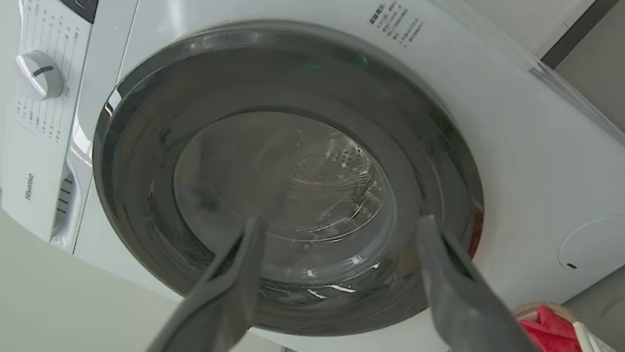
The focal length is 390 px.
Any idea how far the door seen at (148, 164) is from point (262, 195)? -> 0.156 m.
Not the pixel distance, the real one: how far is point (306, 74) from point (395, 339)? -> 0.504 m.
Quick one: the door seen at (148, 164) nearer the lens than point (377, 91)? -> No.
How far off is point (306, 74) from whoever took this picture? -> 0.376 m.
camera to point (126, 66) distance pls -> 0.452 m.
